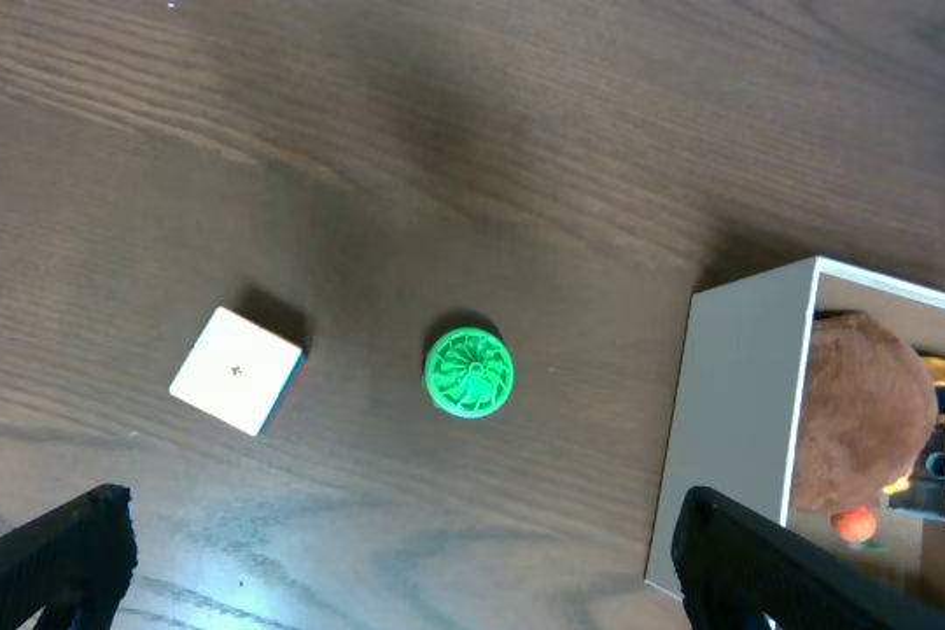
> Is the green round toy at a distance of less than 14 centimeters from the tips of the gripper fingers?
No.
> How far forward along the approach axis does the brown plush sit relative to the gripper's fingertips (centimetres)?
~16.8 centimeters.
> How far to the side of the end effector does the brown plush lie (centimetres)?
Right by 24.4 centimeters.
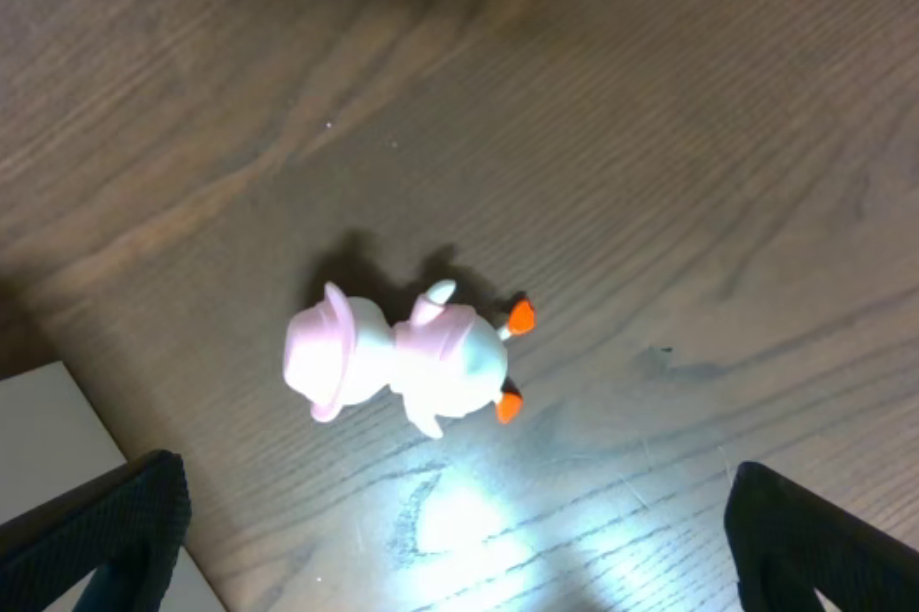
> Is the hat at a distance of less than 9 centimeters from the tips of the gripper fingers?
No.
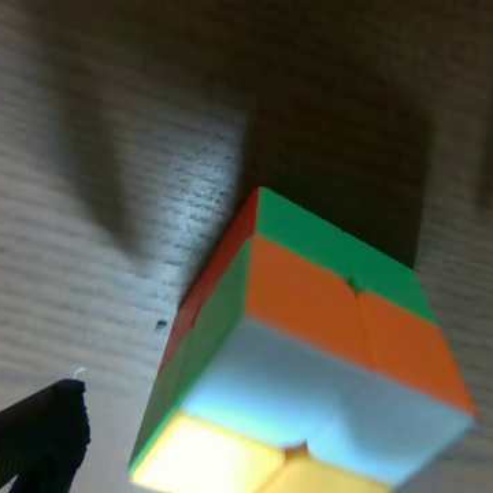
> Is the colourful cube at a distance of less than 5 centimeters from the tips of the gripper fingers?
Yes.
